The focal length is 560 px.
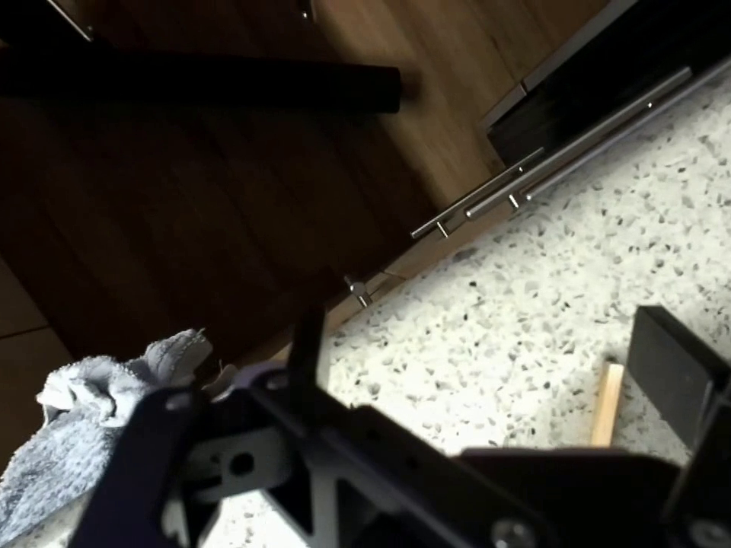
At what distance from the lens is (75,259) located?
1032mm

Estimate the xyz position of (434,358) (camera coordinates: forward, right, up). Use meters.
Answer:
(0.208, 0.026, -0.031)

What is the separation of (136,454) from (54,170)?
1090 mm

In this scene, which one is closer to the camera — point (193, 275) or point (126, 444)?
point (126, 444)

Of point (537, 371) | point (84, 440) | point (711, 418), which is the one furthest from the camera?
point (84, 440)

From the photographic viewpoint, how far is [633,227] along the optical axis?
209 mm

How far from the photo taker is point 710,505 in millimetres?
72

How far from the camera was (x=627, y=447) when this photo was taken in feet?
0.694

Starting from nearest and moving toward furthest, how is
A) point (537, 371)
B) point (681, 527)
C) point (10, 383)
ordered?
point (681, 527) → point (537, 371) → point (10, 383)

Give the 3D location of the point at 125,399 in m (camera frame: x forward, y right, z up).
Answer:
(0.277, -0.118, -0.062)

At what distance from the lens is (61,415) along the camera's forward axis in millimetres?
303

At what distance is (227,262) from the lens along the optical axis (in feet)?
3.482

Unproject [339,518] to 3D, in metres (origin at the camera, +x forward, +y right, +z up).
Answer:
(0.101, -0.005, -0.044)

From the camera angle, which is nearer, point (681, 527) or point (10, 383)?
point (681, 527)

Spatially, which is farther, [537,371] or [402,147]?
[402,147]

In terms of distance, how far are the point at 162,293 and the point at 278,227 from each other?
24.6cm

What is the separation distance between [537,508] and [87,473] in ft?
0.773

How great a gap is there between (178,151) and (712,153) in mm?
979

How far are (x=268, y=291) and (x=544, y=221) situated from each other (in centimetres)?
89.7

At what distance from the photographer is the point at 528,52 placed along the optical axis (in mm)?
1061

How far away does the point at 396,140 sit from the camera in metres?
1.071

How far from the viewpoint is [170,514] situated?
3.23 inches

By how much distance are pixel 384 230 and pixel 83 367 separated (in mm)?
813
